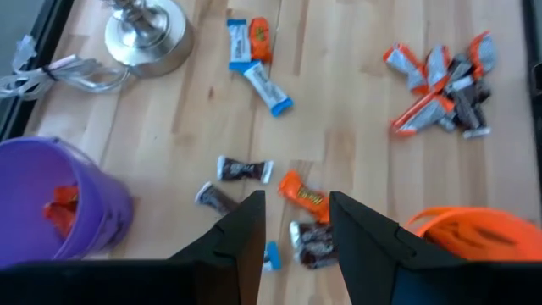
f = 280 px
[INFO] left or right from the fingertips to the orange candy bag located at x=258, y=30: left
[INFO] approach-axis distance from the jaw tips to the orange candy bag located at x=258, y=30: 0.355 meters
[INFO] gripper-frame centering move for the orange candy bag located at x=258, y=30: 0.034 meters left; 0.092 meters up
